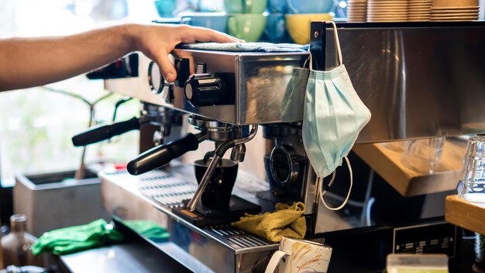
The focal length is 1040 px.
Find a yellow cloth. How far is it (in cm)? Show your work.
Position in the image: (276, 222)
Opposite edges: (232, 226), (304, 219)
Apparent size = √((304 − 232)² + (226 − 219)²) = 72 px
Actual size ≈ 11.8 cm
Distance from the camera = focal length × actual size / apparent size = 1040 × 11.8 / 72 = 170.4 cm
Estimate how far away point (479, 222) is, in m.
1.600
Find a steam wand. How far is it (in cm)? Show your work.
Position in the image: (215, 163)
Opposite edges: (187, 209), (252, 125)
Apparent size = √((252 − 187)² + (209 − 125)²) = 106 px
Actual size ≈ 17.4 cm
Distance from the camera = focal length × actual size / apparent size = 1040 × 17.4 / 106 = 170.7 cm
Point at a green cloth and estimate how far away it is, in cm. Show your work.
Position in the image: (77, 238)
Opposite edges: (32, 247), (121, 233)
Apparent size = √((121 − 32)² + (247 − 233)²) = 90 px
Actual size ≈ 19.0 cm
Distance from the camera = focal length × actual size / apparent size = 1040 × 19.0 / 90 = 219.6 cm
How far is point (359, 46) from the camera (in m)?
1.643
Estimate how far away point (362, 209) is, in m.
1.972
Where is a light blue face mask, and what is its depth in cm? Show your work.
Position in the image: (331, 119)
Opposite edges: (328, 208), (335, 25)
Apparent size = √((335 − 328)² + (208 − 25)²) = 183 px
Actual size ≈ 28.1 cm
Distance from the camera = focal length × actual size / apparent size = 1040 × 28.1 / 183 = 159.7 cm
